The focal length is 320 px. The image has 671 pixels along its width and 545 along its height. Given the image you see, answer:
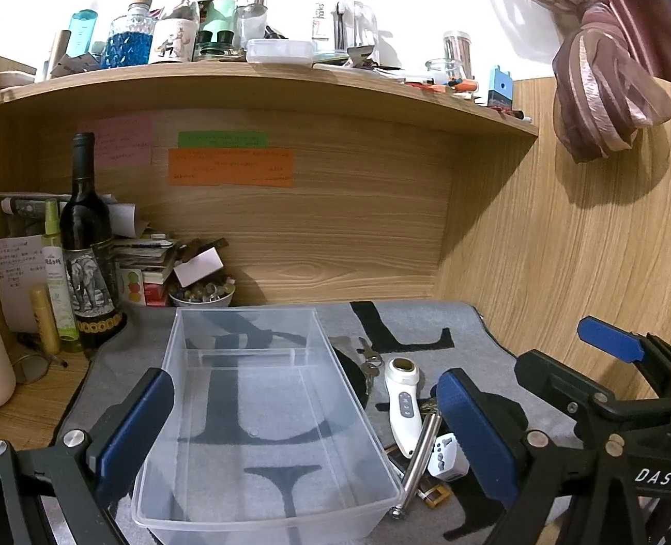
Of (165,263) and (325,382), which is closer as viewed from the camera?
(325,382)

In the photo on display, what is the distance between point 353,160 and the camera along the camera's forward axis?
1.731ft

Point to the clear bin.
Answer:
[264, 427]

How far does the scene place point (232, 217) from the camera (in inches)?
19.78

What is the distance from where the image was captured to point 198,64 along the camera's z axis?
0.234m

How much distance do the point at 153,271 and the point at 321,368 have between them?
0.879ft

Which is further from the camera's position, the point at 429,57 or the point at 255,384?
the point at 429,57

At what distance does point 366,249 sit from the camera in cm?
59.4

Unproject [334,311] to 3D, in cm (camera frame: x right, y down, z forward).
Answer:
(-0.1, 6.4, 52.8)

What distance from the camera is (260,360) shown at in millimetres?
374

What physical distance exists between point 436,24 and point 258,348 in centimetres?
69.0

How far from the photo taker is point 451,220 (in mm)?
601

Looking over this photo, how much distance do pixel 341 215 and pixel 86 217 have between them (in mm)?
407

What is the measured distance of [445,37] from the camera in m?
0.443

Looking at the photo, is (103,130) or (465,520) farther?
(103,130)

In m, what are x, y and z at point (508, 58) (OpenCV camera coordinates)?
(0.305, -0.362, 0.390)

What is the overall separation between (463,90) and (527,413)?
0.416 m

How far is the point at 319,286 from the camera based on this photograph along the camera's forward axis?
59.1 cm
